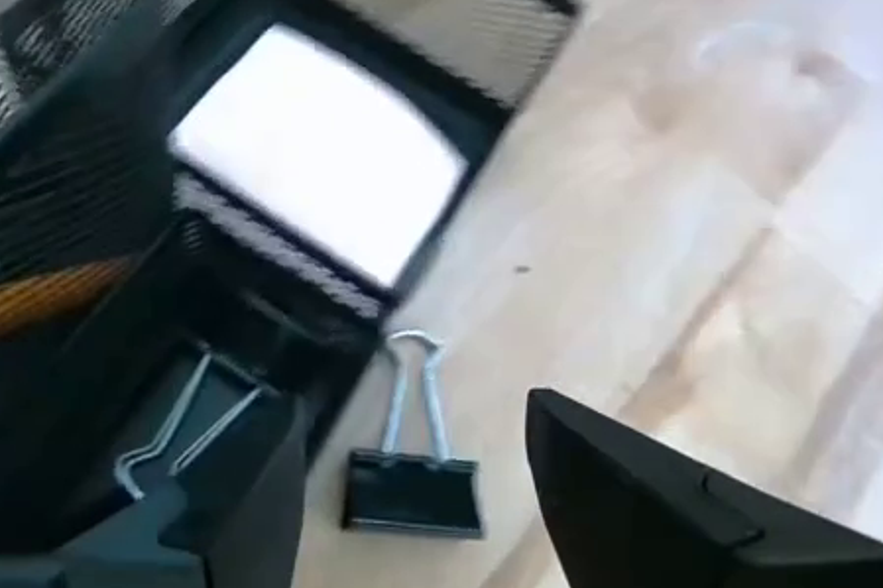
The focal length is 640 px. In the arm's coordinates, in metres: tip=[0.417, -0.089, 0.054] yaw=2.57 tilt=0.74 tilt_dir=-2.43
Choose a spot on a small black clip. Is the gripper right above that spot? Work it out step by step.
Small black clip: pixel (410, 470)
Spot straight below the gripper: (331, 454)
Error right in the image ≈ 0.020 m
Error up in the image ≈ -0.005 m
Image right, in the arm's axes = (cos(yaw), sin(yaw)) = (cos(2.57), sin(2.57)) = (-0.841, 0.541)
Image up, in the arm's axes = (-sin(yaw), cos(yaw)) = (-0.541, -0.841)
Move = error right × image right + error up × image up = 0.020 × (-0.841, 0.541) + (-0.005) × (-0.541, -0.841) = (-0.014, 0.015) m
New position = tip + move = (0.417, -0.089) + (-0.014, 0.015) = (0.403, -0.074) m
Length of the move = √((-0.014)² + 0.015²) = 0.021 m
Lined up (within 0.02 m)? 0.021 ≥ 0.02, so no
